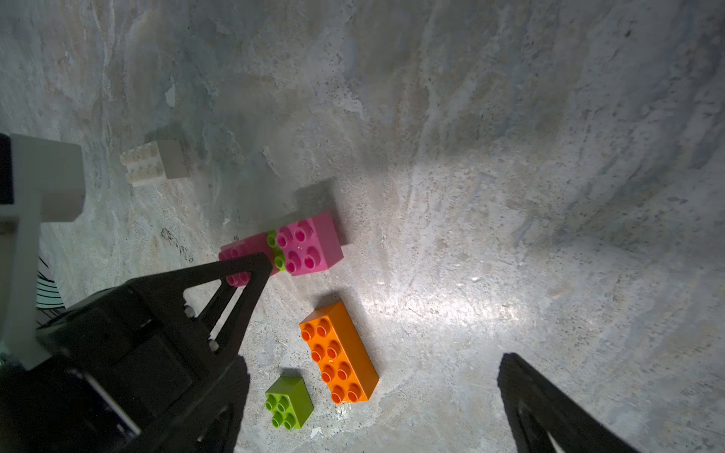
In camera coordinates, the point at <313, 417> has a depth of 24.2 cm.
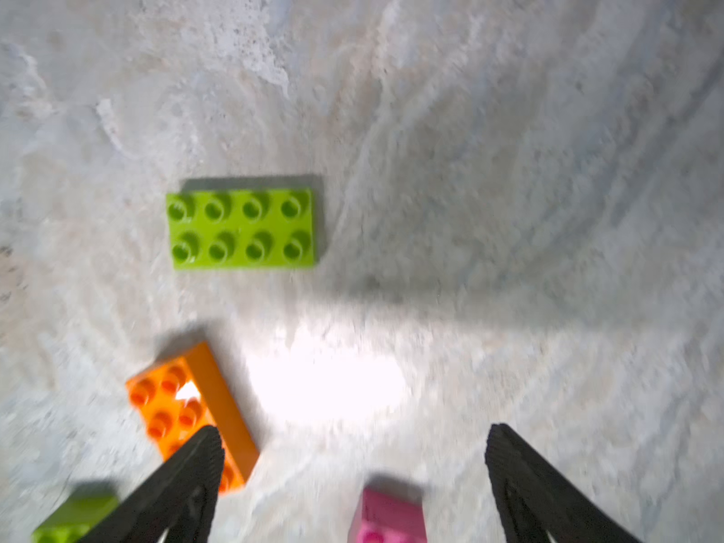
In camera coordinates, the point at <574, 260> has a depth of 14.2 cm.
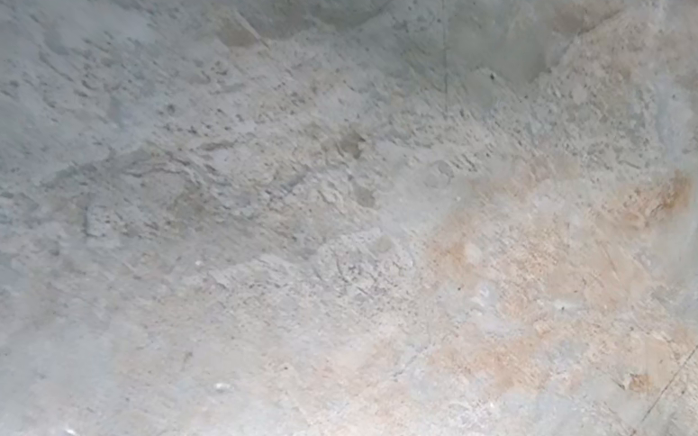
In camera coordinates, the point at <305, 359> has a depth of 18.3 cm.
